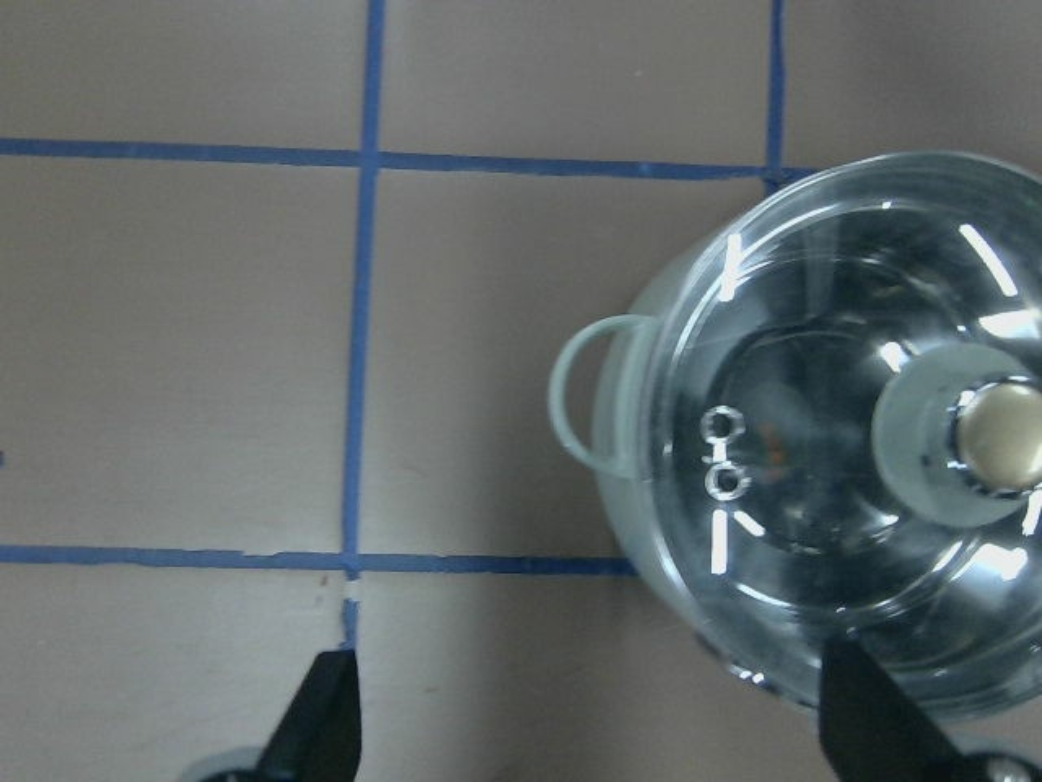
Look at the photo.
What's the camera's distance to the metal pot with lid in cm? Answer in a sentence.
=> It's 40.9 centimetres away.
